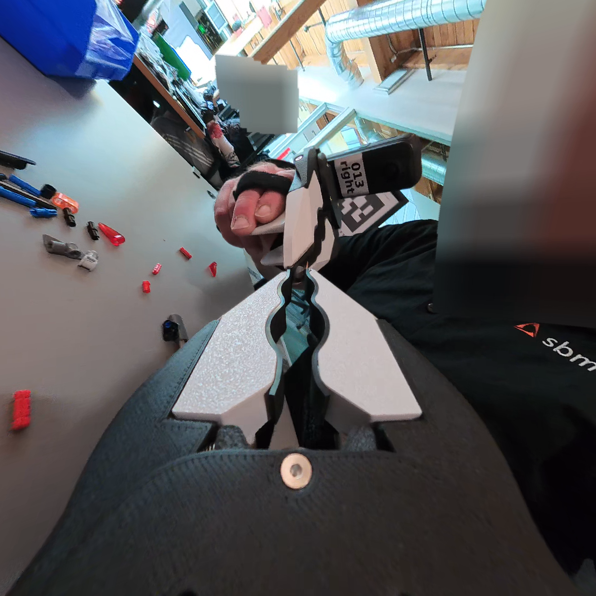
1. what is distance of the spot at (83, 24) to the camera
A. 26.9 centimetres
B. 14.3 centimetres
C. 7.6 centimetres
A.
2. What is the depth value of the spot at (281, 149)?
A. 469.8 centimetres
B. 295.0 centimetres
A.
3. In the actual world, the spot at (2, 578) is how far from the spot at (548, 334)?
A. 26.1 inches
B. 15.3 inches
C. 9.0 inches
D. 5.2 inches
B.
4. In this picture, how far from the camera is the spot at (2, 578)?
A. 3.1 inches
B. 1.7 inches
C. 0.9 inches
A.
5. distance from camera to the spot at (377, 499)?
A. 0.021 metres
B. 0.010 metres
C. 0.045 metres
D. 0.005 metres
C.
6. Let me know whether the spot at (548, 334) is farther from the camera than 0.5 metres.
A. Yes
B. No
B.
